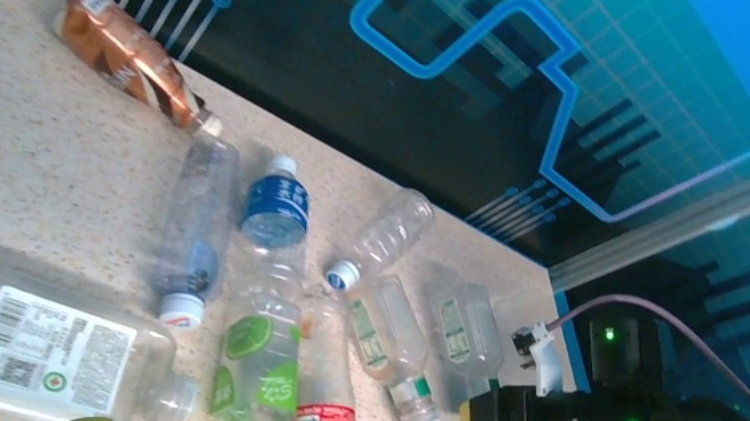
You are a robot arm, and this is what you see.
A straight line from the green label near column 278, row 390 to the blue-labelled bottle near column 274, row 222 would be 16 centimetres long.
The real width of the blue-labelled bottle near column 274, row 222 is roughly 6 centimetres.
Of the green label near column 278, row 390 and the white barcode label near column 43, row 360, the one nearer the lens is the white barcode label.
